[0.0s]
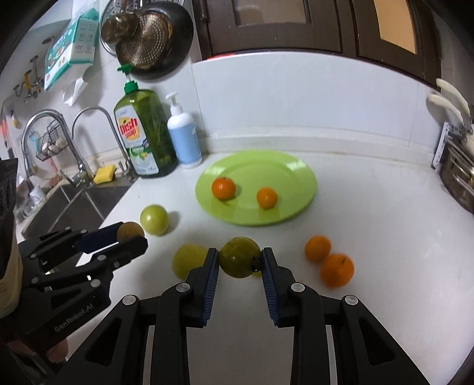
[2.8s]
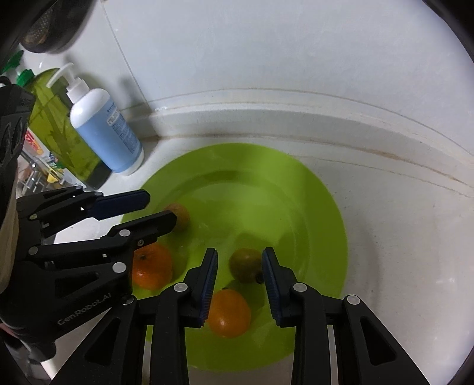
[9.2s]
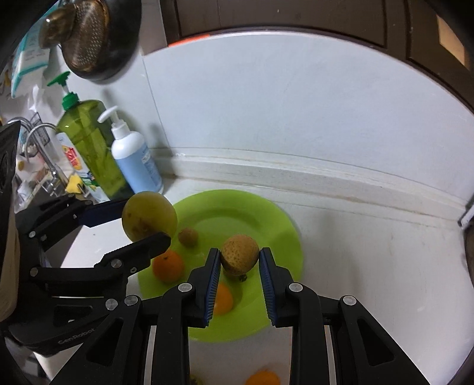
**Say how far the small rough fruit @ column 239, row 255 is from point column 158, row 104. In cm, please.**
28.1 cm.

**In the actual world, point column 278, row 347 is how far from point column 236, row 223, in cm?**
18.1 cm.

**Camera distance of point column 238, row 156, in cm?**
30.2 cm.

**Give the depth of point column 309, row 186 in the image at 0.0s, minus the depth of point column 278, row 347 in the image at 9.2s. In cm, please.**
14.4 cm.

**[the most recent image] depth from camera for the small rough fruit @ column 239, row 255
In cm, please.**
11.1 cm.

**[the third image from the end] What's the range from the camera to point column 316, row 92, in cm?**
33.2 cm.

